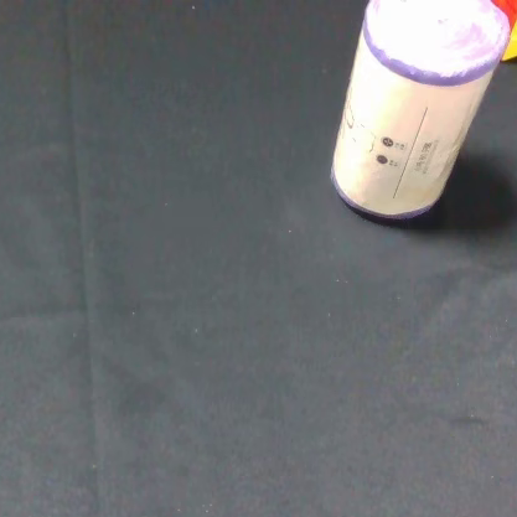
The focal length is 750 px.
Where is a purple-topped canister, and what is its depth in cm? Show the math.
Location: (428, 55)
Edge pixels: (349, 88), (472, 117)
Apparent size = √((472 − 349)² + (117 − 88)²) = 126 px
Actual size ≈ 6.1 cm
Distance from the camera = focal length × actual size ÷ apparent size = 750 × 6.1 ÷ 126 = 36.3 cm
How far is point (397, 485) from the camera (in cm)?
35.3
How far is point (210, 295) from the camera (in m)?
0.404
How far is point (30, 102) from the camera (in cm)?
47.5
